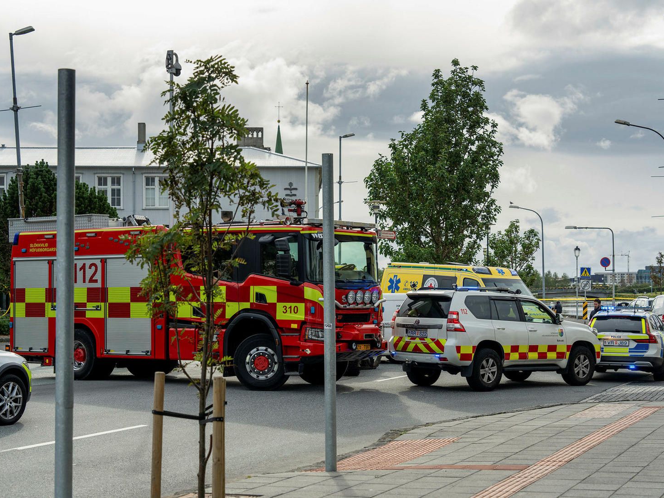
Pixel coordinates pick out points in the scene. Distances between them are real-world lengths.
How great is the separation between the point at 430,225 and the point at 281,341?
56.4ft

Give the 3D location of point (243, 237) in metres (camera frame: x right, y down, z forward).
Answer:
(-0.64, -0.09, 6.18)

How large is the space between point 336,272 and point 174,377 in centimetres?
483

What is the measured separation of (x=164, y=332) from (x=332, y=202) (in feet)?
30.5

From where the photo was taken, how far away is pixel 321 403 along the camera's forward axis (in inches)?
543

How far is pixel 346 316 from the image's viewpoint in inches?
593

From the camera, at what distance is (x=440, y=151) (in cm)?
3078

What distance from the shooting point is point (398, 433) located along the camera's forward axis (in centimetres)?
1067

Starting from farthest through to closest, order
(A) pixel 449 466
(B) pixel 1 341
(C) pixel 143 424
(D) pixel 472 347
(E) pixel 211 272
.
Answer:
(B) pixel 1 341
(D) pixel 472 347
(C) pixel 143 424
(A) pixel 449 466
(E) pixel 211 272

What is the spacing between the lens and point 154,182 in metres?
59.1

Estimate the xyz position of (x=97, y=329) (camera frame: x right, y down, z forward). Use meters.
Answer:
(-4.69, 1.61, 17.07)

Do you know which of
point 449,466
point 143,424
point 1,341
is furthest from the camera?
point 1,341

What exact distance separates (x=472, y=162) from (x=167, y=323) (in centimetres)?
1720

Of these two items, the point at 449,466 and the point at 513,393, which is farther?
the point at 513,393

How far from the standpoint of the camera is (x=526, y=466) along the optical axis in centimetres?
760

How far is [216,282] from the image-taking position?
19.4 ft

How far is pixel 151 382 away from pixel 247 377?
9.14 feet

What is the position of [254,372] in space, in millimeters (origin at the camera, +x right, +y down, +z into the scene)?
(-1388, 2226, 15331)

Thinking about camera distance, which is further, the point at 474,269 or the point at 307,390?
the point at 474,269

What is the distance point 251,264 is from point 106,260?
347 cm

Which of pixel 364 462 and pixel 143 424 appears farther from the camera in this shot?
pixel 143 424

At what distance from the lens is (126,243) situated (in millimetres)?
5807

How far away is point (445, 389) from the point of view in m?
15.8
